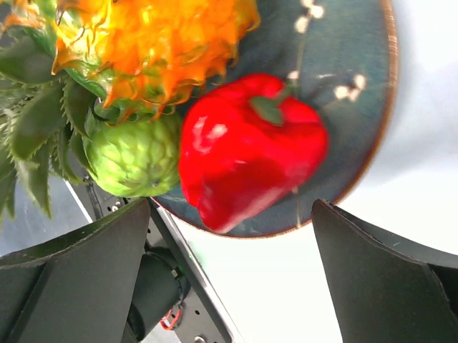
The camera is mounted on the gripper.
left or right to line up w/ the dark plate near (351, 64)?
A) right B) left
A
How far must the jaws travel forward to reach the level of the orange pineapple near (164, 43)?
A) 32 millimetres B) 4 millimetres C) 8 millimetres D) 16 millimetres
A
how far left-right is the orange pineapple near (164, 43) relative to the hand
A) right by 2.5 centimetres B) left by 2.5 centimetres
B
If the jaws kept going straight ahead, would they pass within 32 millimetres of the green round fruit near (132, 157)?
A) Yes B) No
B
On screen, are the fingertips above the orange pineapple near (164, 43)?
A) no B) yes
A
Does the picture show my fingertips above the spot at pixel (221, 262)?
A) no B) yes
B
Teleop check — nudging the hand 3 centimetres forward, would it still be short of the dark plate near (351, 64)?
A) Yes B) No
A
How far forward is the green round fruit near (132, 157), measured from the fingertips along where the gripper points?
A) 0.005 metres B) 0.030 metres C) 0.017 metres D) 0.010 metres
B
